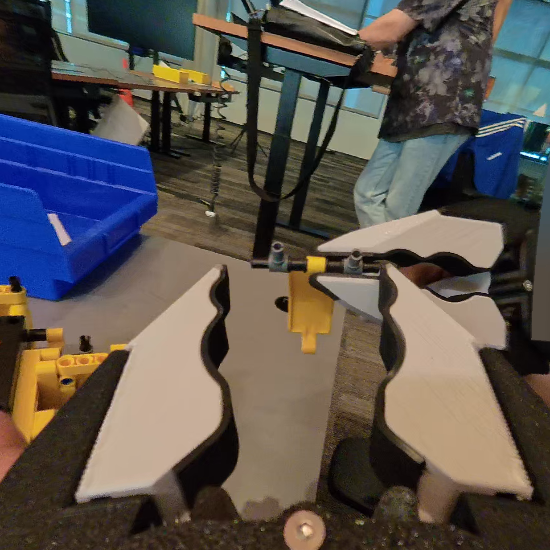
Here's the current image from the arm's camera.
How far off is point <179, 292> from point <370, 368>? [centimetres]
126.5
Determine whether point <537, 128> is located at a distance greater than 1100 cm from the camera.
no
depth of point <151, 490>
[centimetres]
6.0
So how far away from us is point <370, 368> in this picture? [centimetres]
147.4
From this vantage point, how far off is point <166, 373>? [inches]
3.3
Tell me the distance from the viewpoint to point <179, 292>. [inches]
15.2
